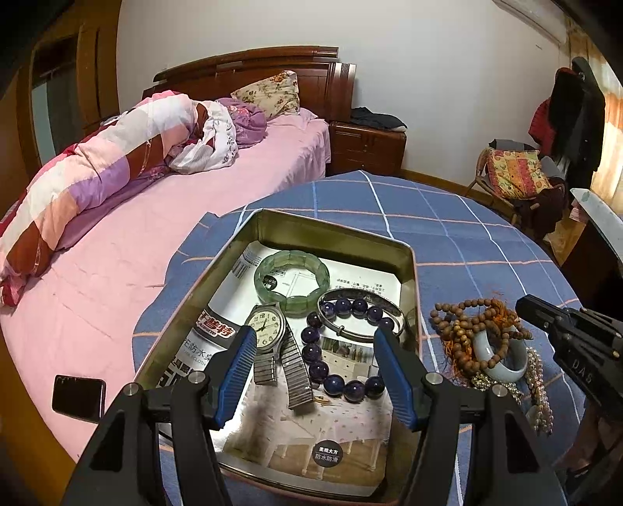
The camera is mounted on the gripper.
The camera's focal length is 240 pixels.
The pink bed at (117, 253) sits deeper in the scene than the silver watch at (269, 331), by 28 centimeters.
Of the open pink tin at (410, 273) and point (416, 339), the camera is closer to point (416, 339).
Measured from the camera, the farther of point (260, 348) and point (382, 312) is point (382, 312).
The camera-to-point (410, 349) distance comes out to 15 centimeters.
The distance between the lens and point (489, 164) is 109 centimeters.
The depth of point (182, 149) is 74 centimeters.
